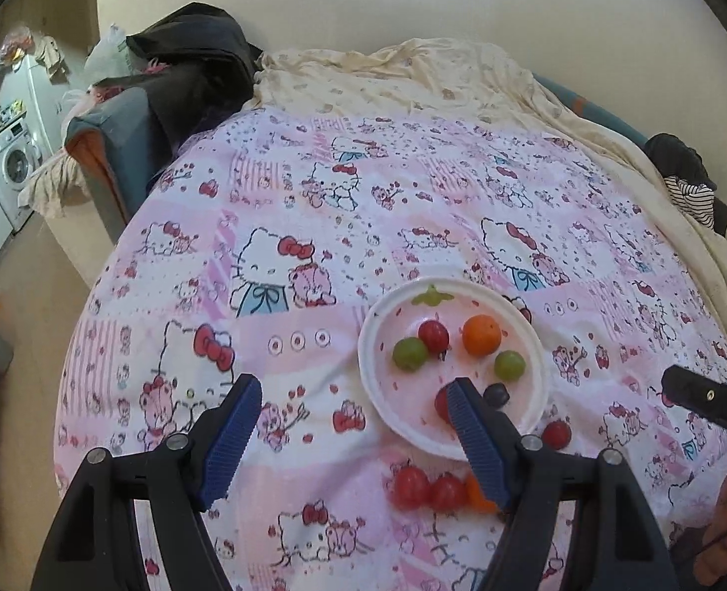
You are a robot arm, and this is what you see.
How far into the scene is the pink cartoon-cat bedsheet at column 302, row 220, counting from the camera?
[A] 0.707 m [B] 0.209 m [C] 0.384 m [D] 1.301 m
[C]
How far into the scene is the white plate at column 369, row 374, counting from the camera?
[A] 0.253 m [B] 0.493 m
[A]
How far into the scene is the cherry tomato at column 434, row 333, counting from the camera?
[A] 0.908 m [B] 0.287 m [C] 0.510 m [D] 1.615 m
[B]
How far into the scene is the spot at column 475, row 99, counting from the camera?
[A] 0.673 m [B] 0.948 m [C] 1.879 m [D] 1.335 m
[B]
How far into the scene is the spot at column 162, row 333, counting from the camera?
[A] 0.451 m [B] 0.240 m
[B]
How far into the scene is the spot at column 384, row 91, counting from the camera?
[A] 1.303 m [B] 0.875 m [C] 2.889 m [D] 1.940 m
[B]
